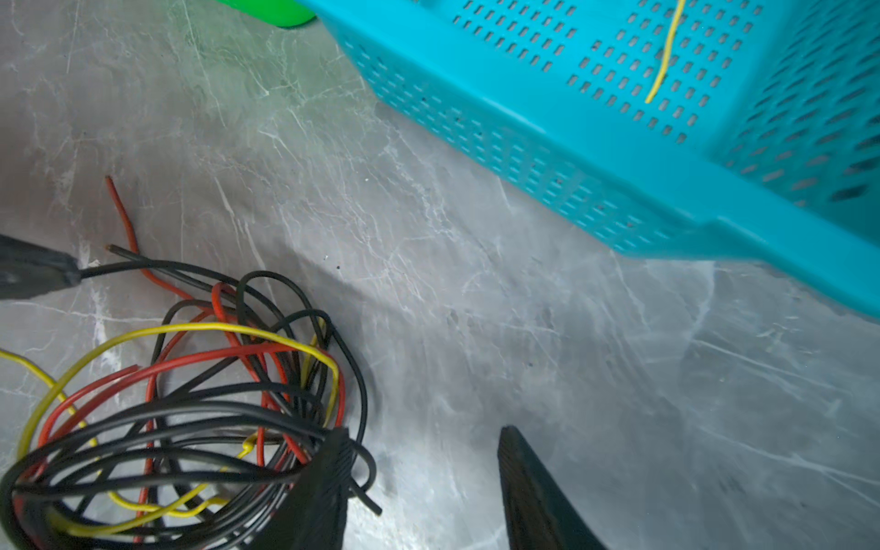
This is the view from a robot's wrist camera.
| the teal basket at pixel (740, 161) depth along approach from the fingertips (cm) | 9.7 |
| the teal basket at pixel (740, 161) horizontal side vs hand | right |
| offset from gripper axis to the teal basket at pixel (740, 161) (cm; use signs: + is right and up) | 15.2, 6.4 |
